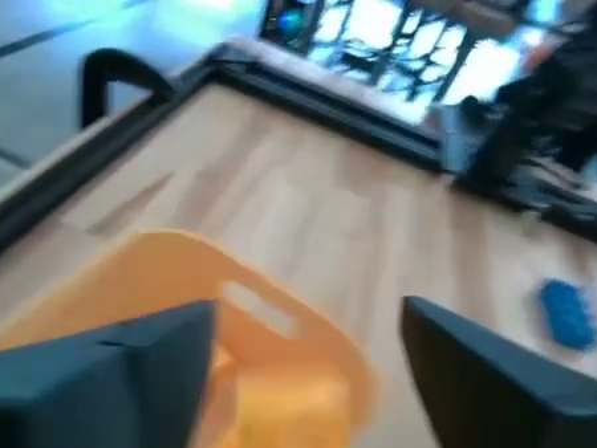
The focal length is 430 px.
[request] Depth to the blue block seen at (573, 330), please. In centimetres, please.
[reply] 36.2 cm
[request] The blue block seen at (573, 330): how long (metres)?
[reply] 0.066 m
